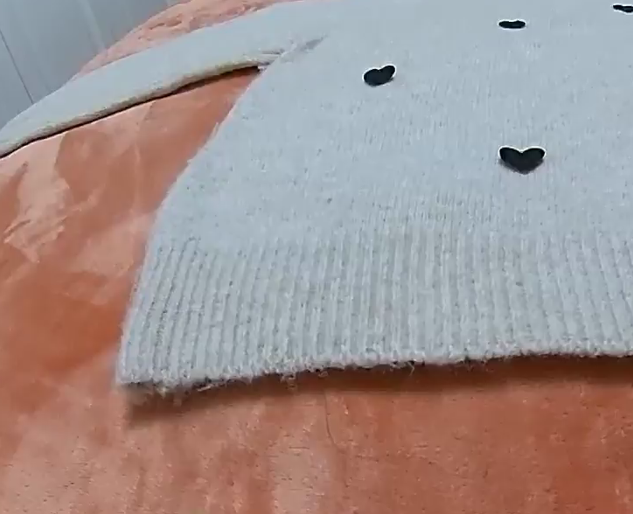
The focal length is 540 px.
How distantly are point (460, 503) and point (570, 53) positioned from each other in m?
0.315

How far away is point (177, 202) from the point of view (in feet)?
0.872

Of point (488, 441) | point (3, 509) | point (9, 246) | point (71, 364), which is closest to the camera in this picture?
point (488, 441)

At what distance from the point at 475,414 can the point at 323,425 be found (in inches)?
1.90

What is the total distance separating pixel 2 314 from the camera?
271 millimetres

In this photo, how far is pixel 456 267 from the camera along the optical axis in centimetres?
19.3

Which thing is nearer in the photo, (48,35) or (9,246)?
(9,246)

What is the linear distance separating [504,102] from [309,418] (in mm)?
208

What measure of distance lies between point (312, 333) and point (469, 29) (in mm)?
309

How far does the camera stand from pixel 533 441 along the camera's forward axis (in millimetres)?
140

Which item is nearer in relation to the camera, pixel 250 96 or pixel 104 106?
pixel 250 96

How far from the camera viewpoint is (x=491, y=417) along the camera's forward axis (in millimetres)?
150

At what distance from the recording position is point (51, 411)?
0.673 ft

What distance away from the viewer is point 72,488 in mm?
175

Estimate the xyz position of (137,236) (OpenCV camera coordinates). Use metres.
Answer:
(-0.096, -0.014, 0.278)

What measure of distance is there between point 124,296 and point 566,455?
7.85 inches

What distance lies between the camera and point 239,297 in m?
0.204

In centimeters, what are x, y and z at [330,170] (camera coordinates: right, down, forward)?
(0.6, -4.3, 26.4)

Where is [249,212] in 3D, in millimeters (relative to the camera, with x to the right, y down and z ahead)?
(-31, -21, 248)

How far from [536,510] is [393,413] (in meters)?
0.054

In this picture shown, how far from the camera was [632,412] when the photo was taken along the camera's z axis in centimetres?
13.7

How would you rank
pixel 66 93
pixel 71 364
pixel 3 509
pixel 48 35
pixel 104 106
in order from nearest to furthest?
1. pixel 3 509
2. pixel 71 364
3. pixel 104 106
4. pixel 66 93
5. pixel 48 35
